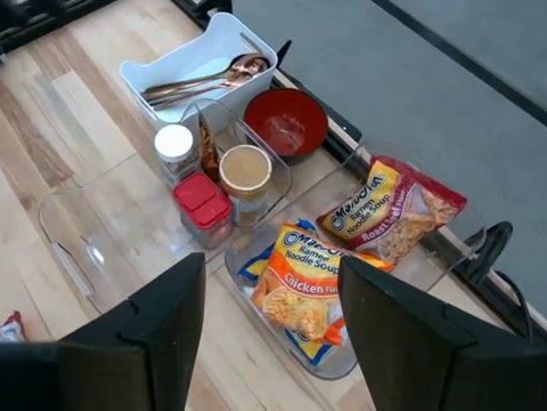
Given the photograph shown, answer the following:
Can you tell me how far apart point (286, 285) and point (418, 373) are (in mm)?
336

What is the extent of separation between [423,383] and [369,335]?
0.067 feet

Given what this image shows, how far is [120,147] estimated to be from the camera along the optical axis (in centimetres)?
54.4

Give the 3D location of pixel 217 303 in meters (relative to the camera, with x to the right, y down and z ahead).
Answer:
(-0.072, 0.123, 0.462)

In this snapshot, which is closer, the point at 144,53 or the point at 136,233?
the point at 136,233

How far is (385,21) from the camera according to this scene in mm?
1995

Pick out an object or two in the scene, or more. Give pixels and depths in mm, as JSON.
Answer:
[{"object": "noodle bin", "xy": [333, 363], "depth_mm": 440}]

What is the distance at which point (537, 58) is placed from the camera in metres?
1.932

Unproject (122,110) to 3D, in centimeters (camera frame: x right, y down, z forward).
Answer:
(-24.1, -15.2, 57.2)

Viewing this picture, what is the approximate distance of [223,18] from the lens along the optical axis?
1.852 ft

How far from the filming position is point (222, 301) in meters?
0.463

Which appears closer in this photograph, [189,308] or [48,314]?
[189,308]

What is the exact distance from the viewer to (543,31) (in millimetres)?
2018

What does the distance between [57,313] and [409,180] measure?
0.458 meters

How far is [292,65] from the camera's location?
71.35 inches

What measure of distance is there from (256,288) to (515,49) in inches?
84.07

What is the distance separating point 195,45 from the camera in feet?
1.882

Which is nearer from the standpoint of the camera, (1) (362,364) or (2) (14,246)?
(1) (362,364)
